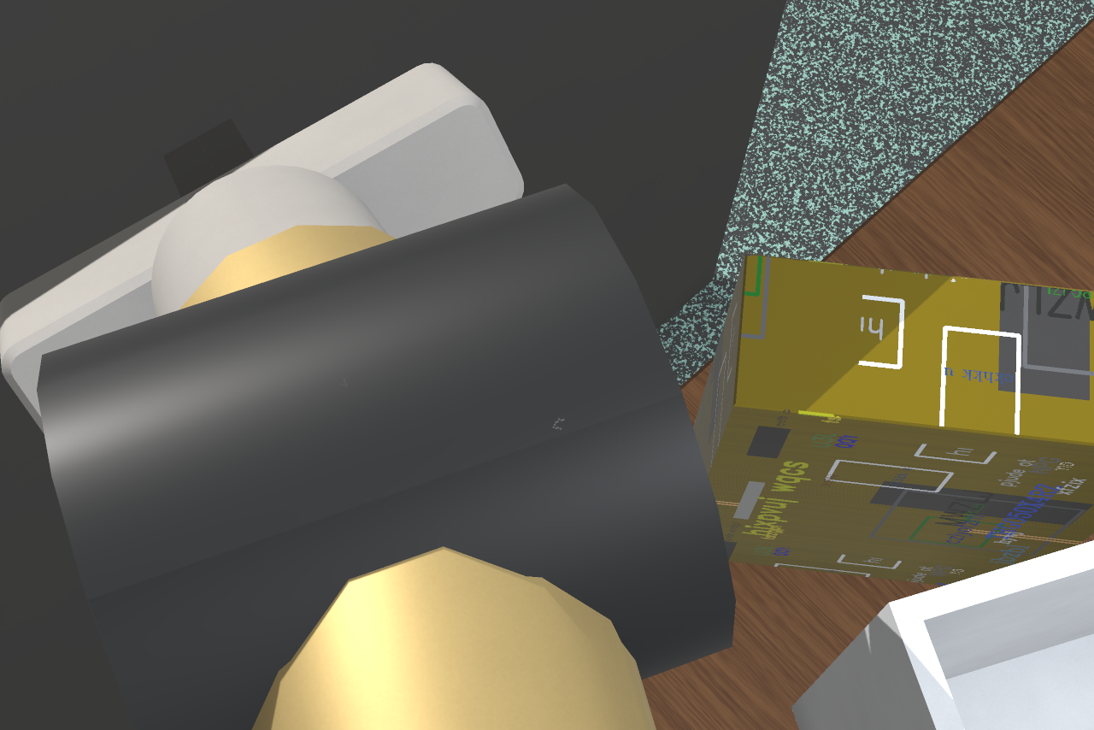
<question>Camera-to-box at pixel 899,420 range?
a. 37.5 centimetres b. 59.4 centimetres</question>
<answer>b.</answer>
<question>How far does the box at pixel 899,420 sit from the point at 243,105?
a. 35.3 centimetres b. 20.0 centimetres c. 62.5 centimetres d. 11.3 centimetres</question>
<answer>a.</answer>
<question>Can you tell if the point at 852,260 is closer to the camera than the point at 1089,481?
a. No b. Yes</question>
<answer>a.</answer>
